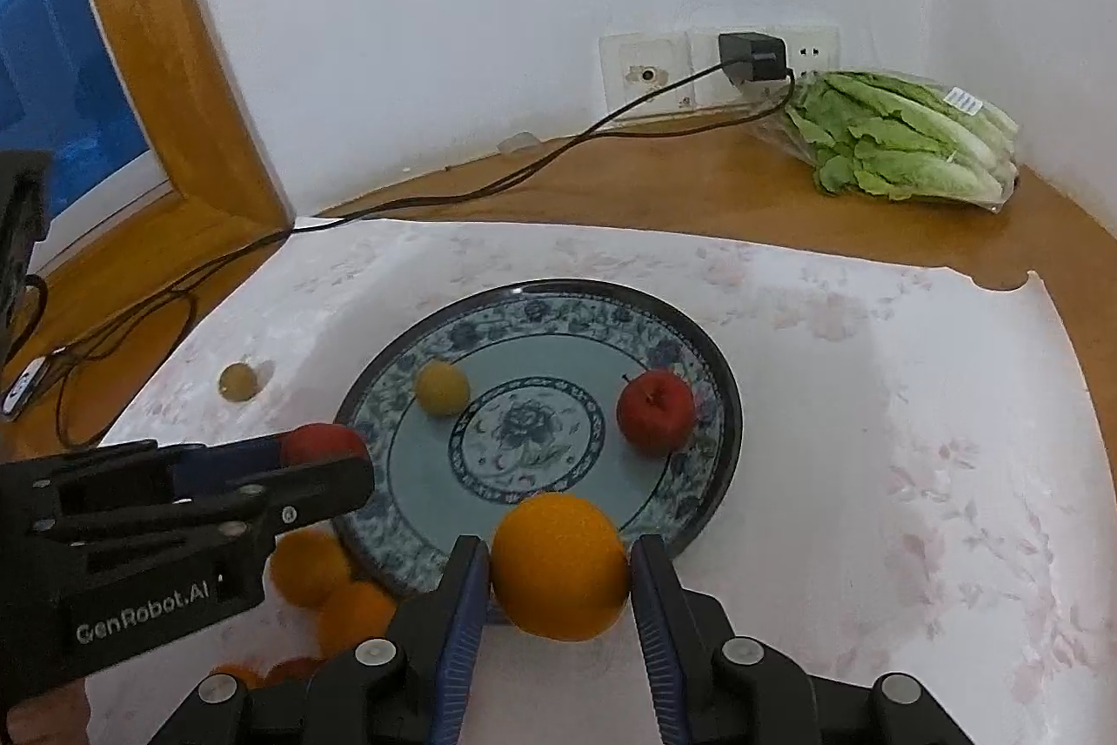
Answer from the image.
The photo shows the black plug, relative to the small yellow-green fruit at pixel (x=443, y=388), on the right.
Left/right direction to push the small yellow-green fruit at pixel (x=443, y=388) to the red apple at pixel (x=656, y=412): right.
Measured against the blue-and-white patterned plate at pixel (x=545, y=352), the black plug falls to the right in the image.
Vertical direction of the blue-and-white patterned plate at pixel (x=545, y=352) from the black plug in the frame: down
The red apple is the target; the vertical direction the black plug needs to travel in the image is down.
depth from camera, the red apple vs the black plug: closer
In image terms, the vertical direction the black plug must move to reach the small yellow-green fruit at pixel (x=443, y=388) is down.
